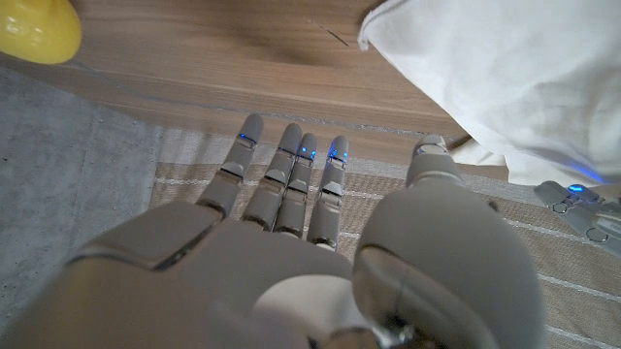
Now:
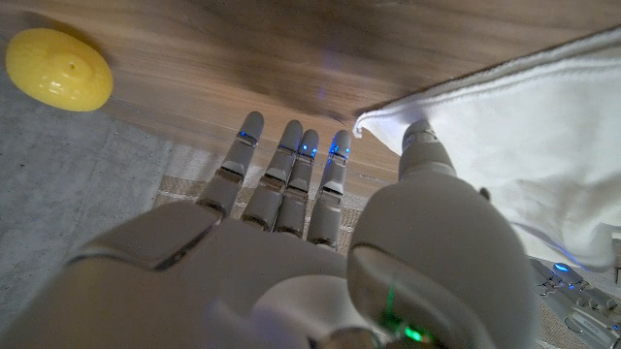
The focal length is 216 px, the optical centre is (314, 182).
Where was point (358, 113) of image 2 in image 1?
[362, 17]
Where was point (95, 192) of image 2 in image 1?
[89, 184]
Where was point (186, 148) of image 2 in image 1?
[178, 132]
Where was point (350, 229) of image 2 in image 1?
[354, 193]
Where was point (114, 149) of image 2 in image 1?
[102, 138]
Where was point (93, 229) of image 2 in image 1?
[93, 222]
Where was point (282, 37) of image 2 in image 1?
out of view
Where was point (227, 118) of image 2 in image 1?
[216, 71]
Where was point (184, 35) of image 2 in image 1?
out of view
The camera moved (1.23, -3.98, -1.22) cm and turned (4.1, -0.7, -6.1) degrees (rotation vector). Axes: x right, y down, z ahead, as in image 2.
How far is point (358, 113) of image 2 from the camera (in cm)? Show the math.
Same point in image 1: (362, 17)
Lens distortion: small, but non-square pixels can throw off triangulation
Depth by eye ≈ 17.0 cm
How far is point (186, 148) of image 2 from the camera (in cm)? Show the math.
Same point in image 1: (178, 132)
Lens distortion: small
Corrected for the turn = (178, 132) rotated by (-4.1, 0.7, 6.1) degrees = (189, 135)
Parallax in y = 135 − 148 = -13 px
Pixels from centre = 135 − 182 = -47 px
Depth = (focal length × move down − pixels from centre × move ahead) ÷ parallax = (216 × (-3.98) − (-47) × (-1.22)) ÷ (-13) = (-859.68 − 57.34) ÷ (-13) = -917.02 ÷ (-13) = 70.5 cm
